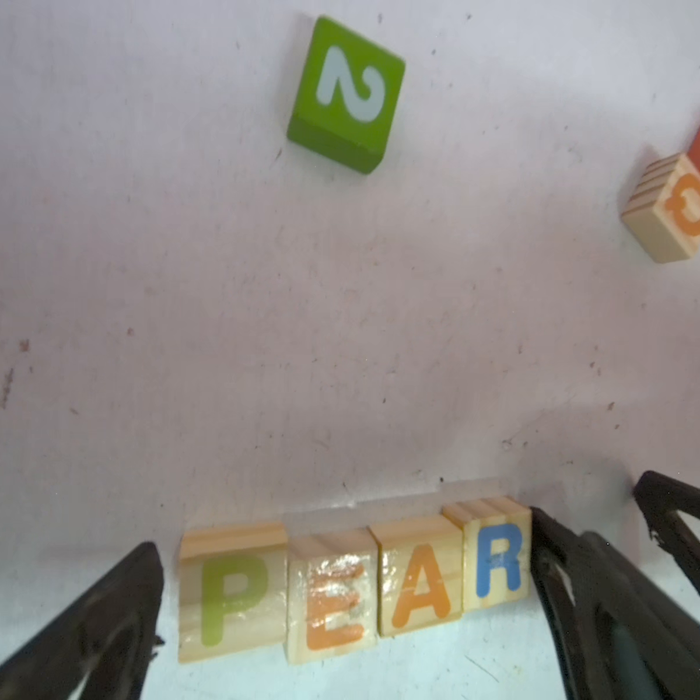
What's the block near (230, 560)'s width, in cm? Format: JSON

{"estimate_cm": 2.9}

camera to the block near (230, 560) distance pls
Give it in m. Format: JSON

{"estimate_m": 0.110}

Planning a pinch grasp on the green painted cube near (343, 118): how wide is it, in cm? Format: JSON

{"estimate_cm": 2.9}

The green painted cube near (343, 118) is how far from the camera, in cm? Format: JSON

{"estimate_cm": 11.5}

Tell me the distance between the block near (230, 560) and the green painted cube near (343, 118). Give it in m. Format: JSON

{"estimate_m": 0.123}

